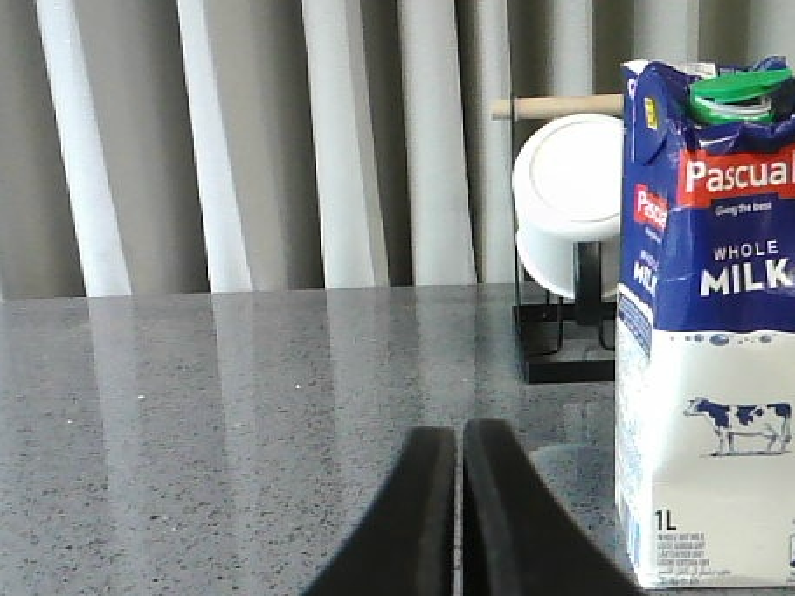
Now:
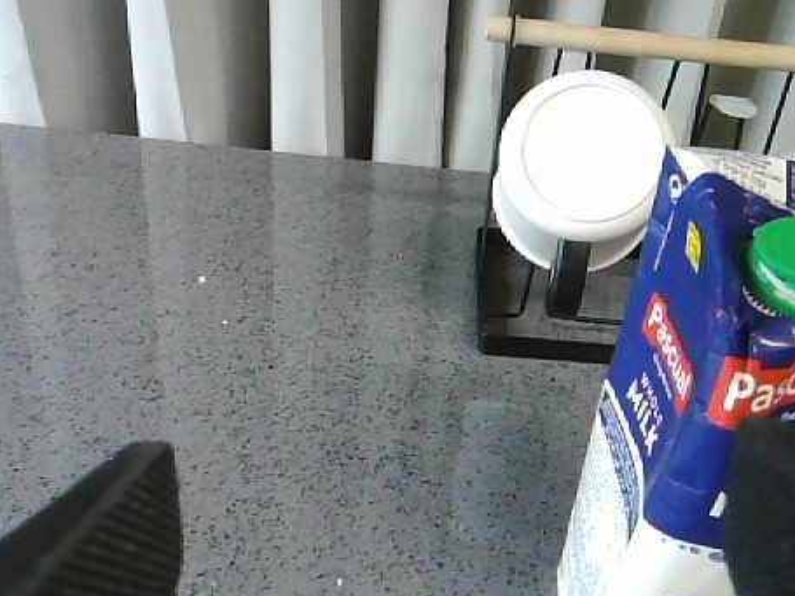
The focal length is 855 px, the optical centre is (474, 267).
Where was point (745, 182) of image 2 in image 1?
[682, 70]
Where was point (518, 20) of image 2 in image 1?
[516, 99]
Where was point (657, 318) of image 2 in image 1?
[643, 201]
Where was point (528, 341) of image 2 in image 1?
[566, 364]
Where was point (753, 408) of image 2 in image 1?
[709, 187]
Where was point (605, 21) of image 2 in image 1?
hidden
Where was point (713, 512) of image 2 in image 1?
[703, 292]
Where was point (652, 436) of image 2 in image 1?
[654, 282]
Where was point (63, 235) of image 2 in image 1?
[154, 352]
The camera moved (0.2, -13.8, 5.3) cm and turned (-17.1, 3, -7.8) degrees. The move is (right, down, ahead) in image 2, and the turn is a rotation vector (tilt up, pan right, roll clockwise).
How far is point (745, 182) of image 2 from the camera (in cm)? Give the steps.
Same point in image 1: (682, 70)
Lens distortion: small
Corrected for the turn = (682, 70) rotated by (17.1, -3, 7.8) degrees = (703, -190)
Shift in y = -190 - 182 = -372 px
Pixels from centre = -190 - 267 = -457 px
Depth = (focal length * move down - pixels from centre * move ahead) / shift = (855 * (-13.8) - (-457) * 5.3) / (-372) = (-11799 - (-2422.1)) / (-372) = -9376.9 / (-372) = 25.2 cm
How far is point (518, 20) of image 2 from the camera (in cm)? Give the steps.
Same point in image 1: (516, 99)
Lens distortion: small
Corrected for the turn = (516, 99) rotated by (17.1, -3, 7.8) degrees = (517, -185)
Shift in y = -185 - 20 = -205 px
Pixels from centre = -185 - 267 = -452 px
Depth = (focal length * move down - pixels from centre * move ahead) / shift = (855 * (-13.8) - (-452) * 5.3) / (-205) = (-11799 - (-2395.6)) / (-205) = -9403.4 / (-205) = 45.9 cm
